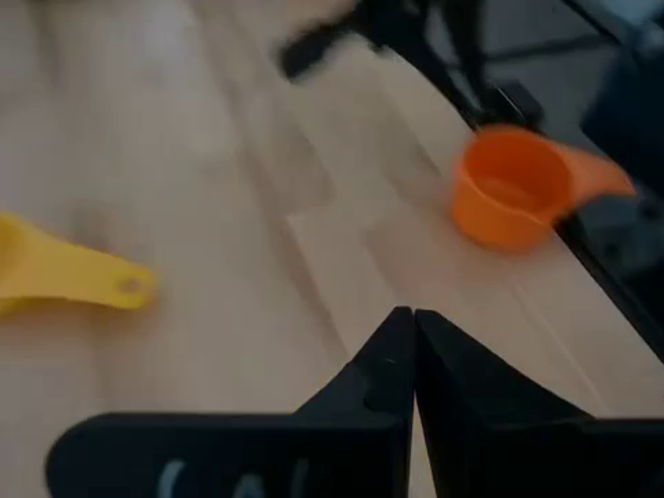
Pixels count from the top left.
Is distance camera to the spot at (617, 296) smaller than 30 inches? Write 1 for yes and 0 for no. 1
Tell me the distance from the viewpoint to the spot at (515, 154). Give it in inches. 13.5
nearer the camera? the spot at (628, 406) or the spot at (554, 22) spot at (628, 406)
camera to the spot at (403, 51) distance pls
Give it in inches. 10.5
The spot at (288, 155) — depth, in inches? 14.9
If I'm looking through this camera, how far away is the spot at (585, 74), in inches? 74.5
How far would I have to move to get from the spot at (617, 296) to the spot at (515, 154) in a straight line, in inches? 5.3
